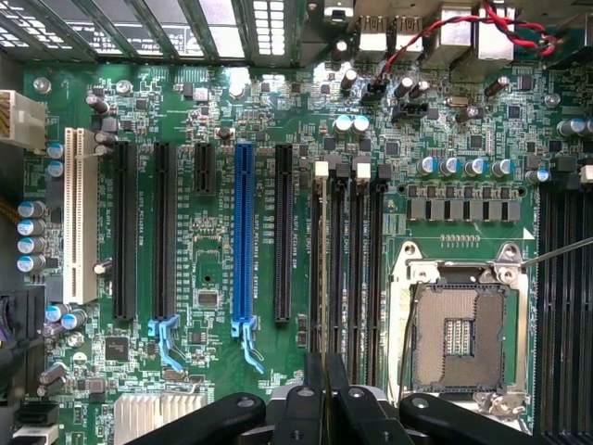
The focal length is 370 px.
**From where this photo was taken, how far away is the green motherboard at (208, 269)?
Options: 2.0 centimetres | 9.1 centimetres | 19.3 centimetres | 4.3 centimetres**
19.3 centimetres

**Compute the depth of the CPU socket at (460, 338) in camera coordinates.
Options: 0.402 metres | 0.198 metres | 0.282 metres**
0.198 metres

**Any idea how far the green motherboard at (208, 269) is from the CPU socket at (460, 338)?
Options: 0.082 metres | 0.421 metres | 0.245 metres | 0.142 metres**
0.142 metres

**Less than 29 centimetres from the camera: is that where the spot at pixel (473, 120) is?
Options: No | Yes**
Yes

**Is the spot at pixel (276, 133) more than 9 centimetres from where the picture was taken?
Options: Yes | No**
Yes

